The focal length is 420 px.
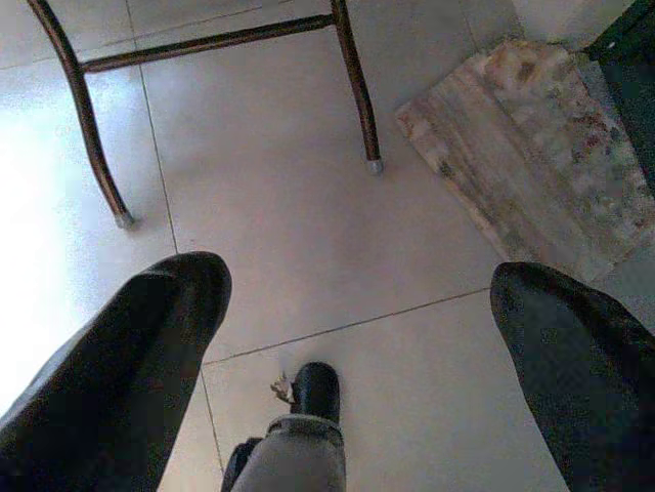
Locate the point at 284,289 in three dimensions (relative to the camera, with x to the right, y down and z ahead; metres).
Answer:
(-0.067, 0.074, 0.639)

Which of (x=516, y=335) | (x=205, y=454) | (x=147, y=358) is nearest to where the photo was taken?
(x=147, y=358)

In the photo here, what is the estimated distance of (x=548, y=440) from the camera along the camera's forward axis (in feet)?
0.27

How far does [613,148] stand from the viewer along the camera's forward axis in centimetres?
68.4

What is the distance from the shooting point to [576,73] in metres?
0.69

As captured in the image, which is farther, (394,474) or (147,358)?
(394,474)

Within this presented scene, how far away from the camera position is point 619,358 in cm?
6.3

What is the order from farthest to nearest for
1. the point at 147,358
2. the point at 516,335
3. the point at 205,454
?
the point at 205,454 > the point at 516,335 > the point at 147,358

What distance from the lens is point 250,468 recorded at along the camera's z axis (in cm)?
24.1

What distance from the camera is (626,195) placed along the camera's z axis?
26.74 inches

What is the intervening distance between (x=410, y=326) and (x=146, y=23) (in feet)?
2.21

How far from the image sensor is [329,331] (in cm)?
63.4

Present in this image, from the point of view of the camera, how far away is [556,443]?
0.08m

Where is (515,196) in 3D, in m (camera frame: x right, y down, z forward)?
(0.309, -0.074, 0.676)

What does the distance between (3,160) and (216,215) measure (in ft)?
1.15

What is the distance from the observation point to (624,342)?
0.06 meters

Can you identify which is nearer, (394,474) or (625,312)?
(625,312)

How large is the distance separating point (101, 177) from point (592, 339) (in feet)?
2.16

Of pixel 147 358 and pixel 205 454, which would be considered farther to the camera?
pixel 205 454

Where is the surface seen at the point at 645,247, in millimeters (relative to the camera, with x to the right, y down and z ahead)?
(523, 10, 675)

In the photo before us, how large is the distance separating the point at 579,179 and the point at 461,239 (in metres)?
0.23

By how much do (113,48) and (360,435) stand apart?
74.4cm

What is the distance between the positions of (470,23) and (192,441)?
0.81 meters
